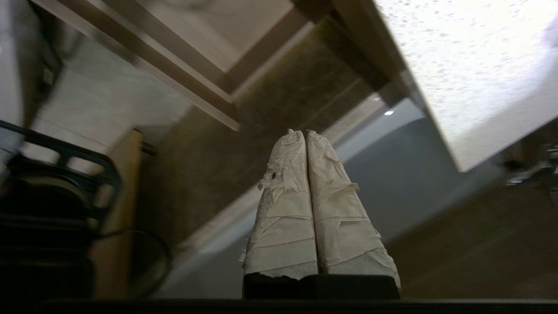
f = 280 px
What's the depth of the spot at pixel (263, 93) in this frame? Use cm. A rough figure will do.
Approx. 81 cm.
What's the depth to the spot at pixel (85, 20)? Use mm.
Approx. 463 mm.
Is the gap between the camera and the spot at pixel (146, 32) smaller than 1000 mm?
Yes.
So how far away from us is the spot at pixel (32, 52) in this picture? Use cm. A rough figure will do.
Approx. 70 cm.
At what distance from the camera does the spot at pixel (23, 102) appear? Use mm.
Approx. 757 mm.
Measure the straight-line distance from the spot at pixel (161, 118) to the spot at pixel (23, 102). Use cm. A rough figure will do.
Approx. 42 cm.
